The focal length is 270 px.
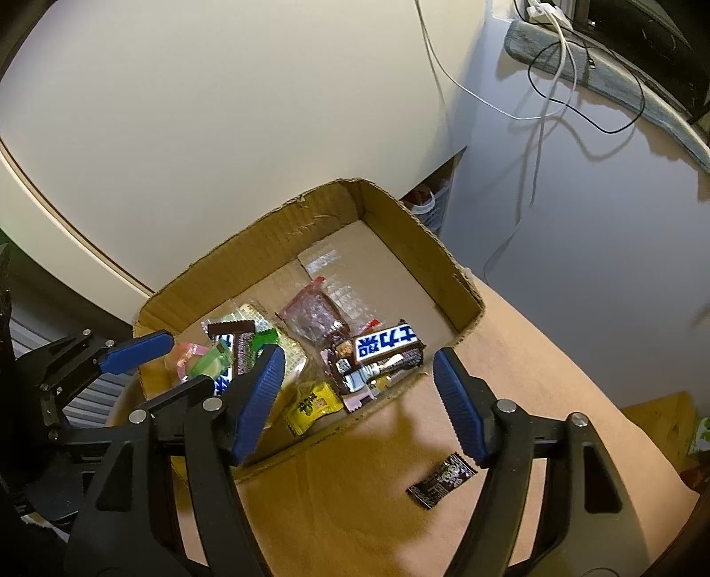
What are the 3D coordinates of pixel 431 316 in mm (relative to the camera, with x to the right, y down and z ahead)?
(63, 31, 227)

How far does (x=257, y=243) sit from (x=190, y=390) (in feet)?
0.487

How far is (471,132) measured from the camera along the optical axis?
0.501 meters

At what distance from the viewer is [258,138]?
211 mm

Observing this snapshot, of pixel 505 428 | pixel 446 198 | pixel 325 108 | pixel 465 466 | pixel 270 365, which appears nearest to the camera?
pixel 505 428

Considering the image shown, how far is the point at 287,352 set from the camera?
7.50 inches

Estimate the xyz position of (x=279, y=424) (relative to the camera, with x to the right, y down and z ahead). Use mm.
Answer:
(-63, 118, 196)

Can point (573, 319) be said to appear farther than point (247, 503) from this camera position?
Yes

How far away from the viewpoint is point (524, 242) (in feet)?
1.926

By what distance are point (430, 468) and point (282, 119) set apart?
1.063 feet

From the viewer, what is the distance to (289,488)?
17.1 cm

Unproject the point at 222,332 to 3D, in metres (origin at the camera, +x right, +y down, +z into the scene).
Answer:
(-0.100, 0.039, 0.186)

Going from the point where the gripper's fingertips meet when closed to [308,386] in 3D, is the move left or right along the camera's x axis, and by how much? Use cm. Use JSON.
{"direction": "left", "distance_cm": 3.7}

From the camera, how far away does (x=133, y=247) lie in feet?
0.574

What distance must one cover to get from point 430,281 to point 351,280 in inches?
2.79

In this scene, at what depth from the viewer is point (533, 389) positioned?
0.611 feet

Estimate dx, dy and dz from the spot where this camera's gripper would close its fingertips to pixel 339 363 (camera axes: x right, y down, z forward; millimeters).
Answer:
(-12, 19, 47)

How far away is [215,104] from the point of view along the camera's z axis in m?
0.159

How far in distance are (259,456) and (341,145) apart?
0.330 m

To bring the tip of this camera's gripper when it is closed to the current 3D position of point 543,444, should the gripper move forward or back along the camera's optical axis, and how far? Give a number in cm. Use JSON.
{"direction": "back", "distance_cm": 7.3}

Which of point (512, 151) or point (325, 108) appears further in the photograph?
point (512, 151)

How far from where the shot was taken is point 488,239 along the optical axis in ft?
2.261

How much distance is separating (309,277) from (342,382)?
0.380 feet

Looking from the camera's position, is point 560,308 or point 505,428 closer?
point 505,428

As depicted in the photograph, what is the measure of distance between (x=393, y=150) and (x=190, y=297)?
329mm

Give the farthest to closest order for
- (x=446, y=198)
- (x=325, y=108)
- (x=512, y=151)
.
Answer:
(x=446, y=198)
(x=512, y=151)
(x=325, y=108)

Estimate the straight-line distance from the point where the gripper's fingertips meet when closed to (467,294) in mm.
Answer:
92
